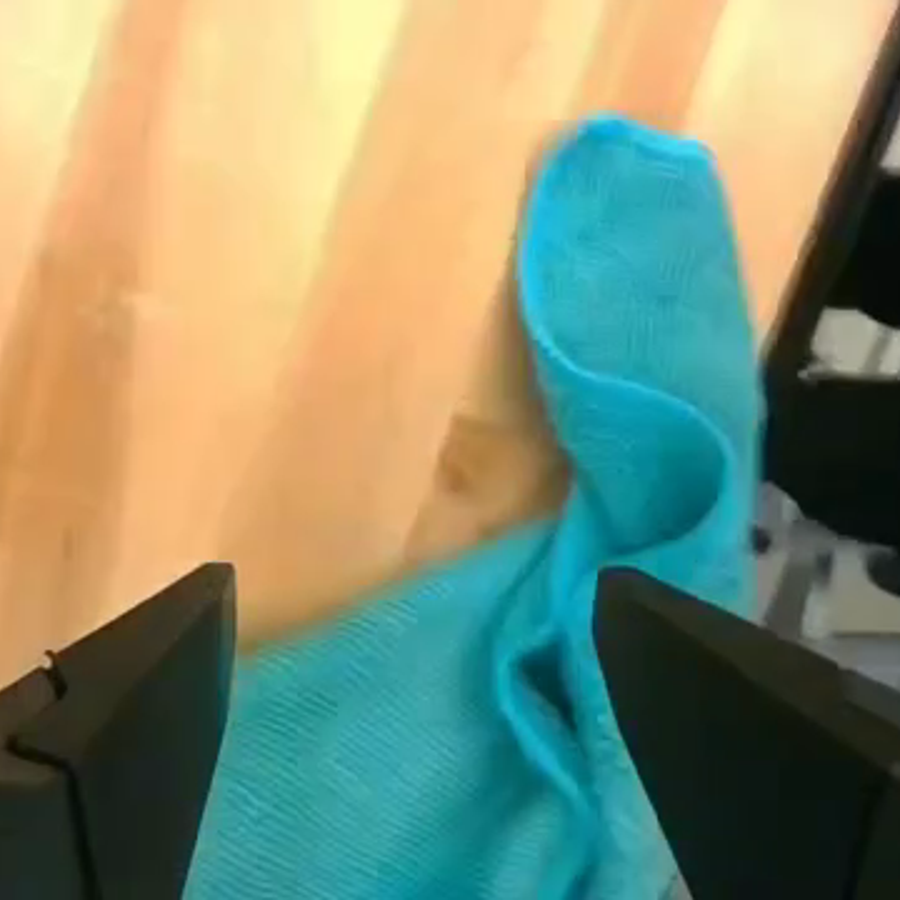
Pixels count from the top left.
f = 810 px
1. Where is the teal towel at pixel <616, 501> left-right relative to the gripper fingers, and how far? Round it.
Right 5cm
2. how far is the teal towel at pixel <616, 501> in front of gripper along the direction its pointing
Round it.
Approx. 7cm
